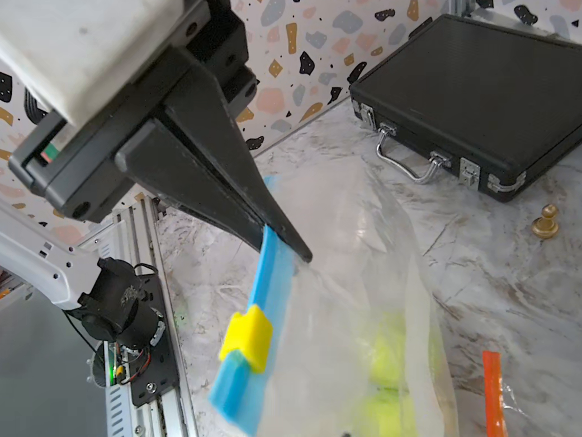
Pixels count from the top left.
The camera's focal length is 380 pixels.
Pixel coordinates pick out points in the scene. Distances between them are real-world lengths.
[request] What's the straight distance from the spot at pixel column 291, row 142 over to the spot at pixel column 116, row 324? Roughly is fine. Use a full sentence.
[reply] The vector from the spot at pixel column 291, row 142 to the spot at pixel column 116, row 324 has a length of 43 cm.
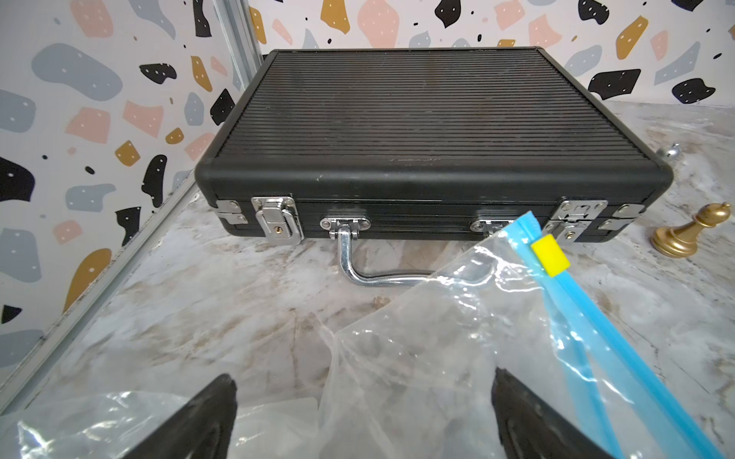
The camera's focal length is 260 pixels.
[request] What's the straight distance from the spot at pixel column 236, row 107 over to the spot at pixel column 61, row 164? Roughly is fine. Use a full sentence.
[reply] The vector from the spot at pixel column 236, row 107 to the spot at pixel column 61, row 164 has a length of 18 cm.
